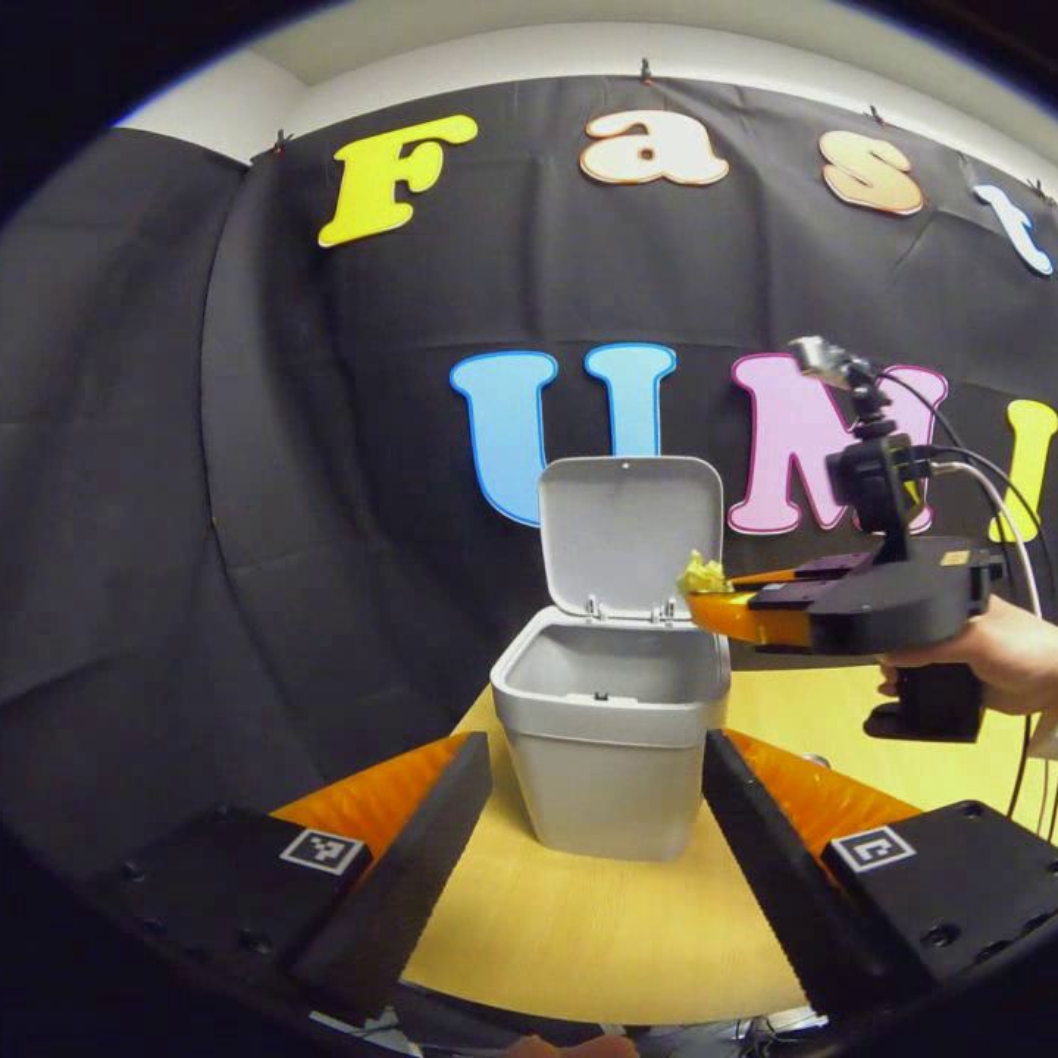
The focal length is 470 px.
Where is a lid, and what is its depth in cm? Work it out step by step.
Position in the image: (626, 504)
Edges: (541, 537), (722, 537)
Size in the image = 722 - 541 = 181 px
Physical size ≈ 19.7 cm
Distance = focal length × physical size / size in the image = 470 × 19.7 / 181 = 51.2 cm
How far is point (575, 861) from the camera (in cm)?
46.5
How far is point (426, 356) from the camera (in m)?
0.640
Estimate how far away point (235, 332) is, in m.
0.510
